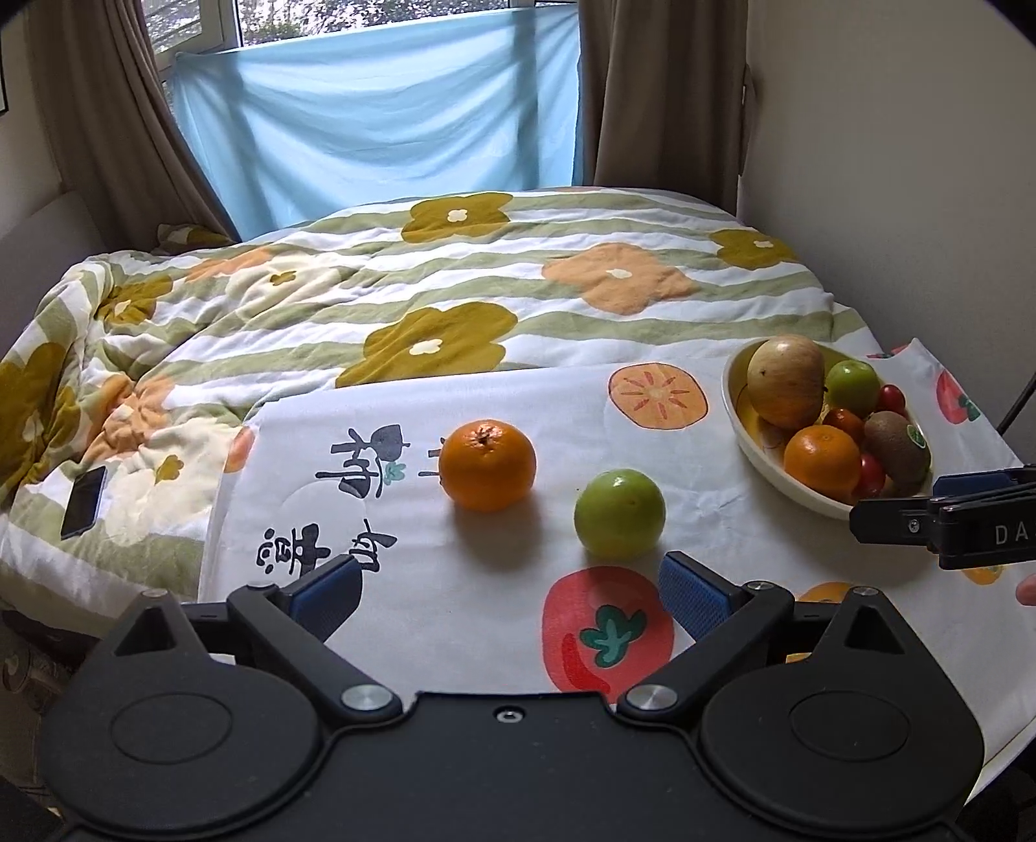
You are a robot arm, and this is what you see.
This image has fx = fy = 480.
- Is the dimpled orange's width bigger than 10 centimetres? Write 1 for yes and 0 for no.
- 0
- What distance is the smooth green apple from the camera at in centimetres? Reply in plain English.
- The camera's distance to the smooth green apple comes out to 25.9 centimetres.
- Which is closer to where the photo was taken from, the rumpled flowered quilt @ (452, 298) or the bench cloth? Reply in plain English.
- Comparing the rumpled flowered quilt and the bench cloth, the smaller distance from the camera belongs to the bench cloth.
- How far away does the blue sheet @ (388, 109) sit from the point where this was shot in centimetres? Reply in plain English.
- Looking through the camera, the blue sheet is about 119.9 centimetres away.
